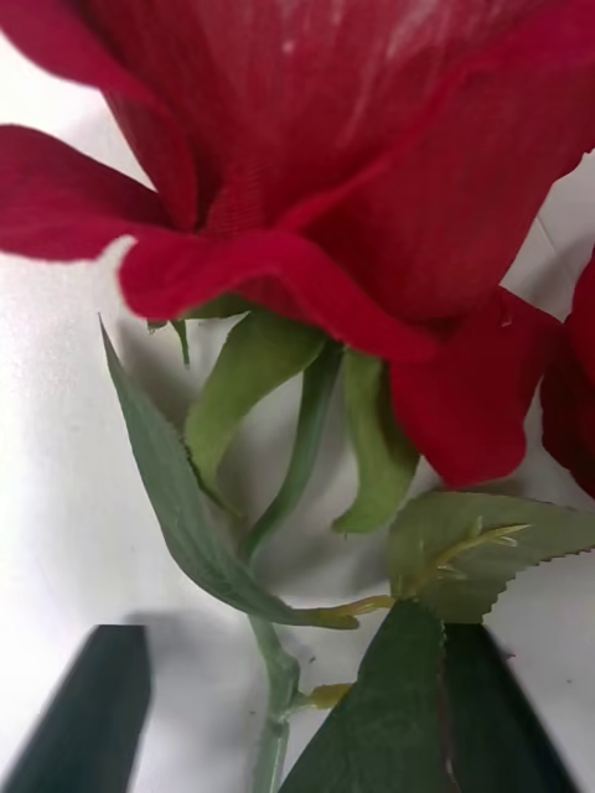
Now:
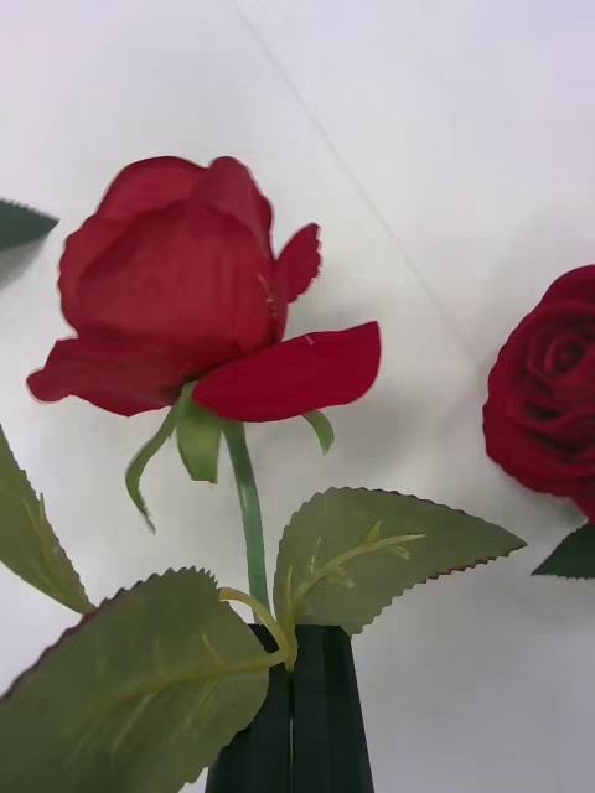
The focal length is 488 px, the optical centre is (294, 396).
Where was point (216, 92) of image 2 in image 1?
out of view
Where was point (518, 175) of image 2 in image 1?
out of view
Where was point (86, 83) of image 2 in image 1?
out of view
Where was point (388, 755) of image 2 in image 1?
out of view
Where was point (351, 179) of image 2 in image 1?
out of view
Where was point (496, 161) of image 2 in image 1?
out of view
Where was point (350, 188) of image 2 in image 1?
out of view
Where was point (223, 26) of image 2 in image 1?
out of view
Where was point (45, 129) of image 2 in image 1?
out of view
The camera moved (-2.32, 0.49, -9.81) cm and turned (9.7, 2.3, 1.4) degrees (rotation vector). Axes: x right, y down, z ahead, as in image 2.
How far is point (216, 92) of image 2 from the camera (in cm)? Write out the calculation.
Match in image 1: out of view, so can't triangulate
Estimated depth ≈ 20.5 cm
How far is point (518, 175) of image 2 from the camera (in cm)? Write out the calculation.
Match in image 1: out of view, so can't triangulate
Estimated depth ≈ 21.4 cm
